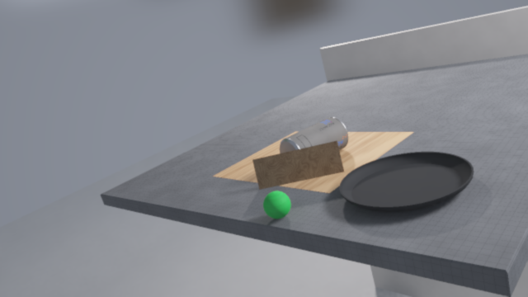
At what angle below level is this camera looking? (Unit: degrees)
16
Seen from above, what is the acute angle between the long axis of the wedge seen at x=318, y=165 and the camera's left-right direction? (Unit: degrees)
7
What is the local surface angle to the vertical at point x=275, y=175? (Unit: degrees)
14
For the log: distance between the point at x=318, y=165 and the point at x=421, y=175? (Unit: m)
0.174
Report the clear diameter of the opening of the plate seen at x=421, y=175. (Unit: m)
0.174
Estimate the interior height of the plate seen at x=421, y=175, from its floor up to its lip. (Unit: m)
0.014
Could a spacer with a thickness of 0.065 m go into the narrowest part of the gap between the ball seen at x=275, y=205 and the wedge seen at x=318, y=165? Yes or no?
yes
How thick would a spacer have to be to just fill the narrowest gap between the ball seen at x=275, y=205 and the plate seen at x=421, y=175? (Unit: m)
0.072
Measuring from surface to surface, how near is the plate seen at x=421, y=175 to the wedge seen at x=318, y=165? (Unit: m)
0.047
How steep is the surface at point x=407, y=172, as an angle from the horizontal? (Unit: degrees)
0
